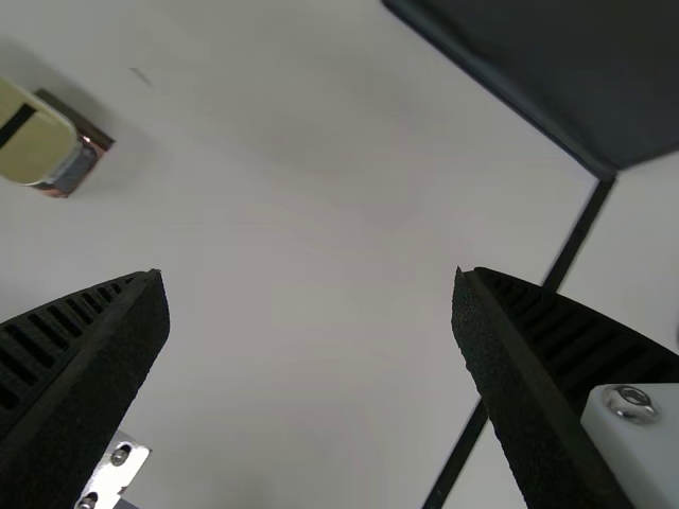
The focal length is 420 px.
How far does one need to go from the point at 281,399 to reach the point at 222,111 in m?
0.24

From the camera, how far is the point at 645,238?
1.412 ft

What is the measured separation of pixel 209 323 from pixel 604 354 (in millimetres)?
303

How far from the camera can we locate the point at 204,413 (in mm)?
328

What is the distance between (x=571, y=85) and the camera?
350mm

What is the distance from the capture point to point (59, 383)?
0.232ft

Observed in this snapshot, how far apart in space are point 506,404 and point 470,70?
0.38 m

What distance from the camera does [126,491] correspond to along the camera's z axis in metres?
0.31

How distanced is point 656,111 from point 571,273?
15.7 cm

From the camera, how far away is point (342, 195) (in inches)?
14.44

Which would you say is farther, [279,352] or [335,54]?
[335,54]

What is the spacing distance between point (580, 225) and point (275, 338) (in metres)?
0.32

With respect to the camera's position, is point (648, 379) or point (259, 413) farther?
point (259, 413)

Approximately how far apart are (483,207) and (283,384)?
24.2 cm

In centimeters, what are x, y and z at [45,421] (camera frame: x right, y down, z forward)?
(-4.5, 2.6, 6.3)

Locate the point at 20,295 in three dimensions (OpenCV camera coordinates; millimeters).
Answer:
(-240, 31, 309)

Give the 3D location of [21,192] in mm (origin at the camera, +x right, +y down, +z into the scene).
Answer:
(-245, -47, 317)

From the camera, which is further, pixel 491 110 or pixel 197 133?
pixel 491 110

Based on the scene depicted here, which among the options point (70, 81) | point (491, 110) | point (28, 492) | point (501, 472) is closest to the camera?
point (28, 492)

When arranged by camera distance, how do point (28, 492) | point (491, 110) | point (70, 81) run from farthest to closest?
point (491, 110) > point (70, 81) > point (28, 492)

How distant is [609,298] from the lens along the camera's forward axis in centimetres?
41.5

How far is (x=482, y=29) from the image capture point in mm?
352

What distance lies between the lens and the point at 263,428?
337 mm
